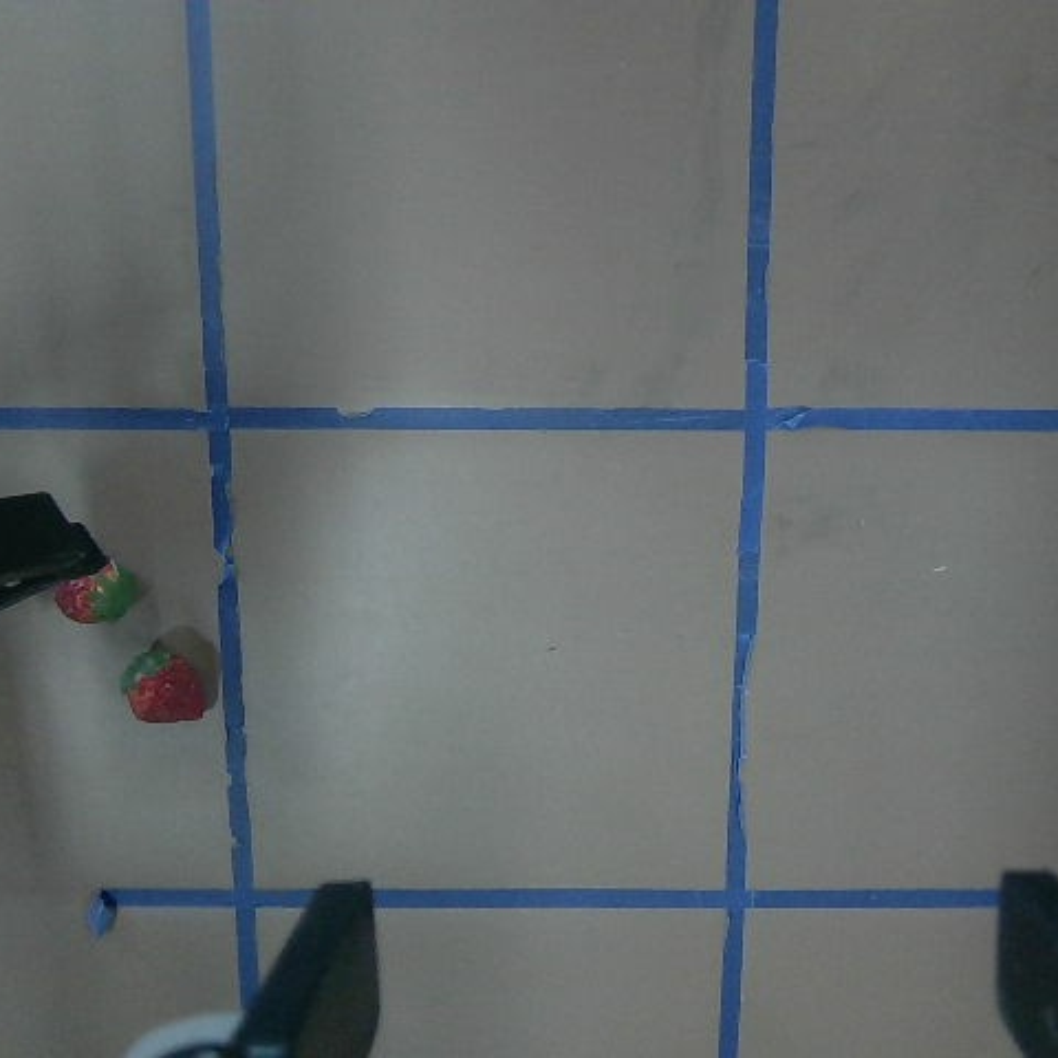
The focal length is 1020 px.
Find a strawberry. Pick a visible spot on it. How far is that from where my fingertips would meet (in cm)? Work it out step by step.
Where the fingertips would meet: pixel (680, 901), depth ≈ 16.0 cm
Strawberry: pixel (162, 684), depth ≈ 45.9 cm
Ahead = object depth - fingertip depth = 45.9 - 16.0 = 29.9 cm
Right of the fingertips ≈ -21.0 cm
Down from the fingertips ≈ 1.0 cm
Total distance = sqrt(ahead^2 + right^2 + down^2) = sqrt(29.9^2 + (-21.0)^2 + 1.0^2) = 36.6 cm
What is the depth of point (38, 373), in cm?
45.9
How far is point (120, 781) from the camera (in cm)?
49.3
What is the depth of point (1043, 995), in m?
0.130
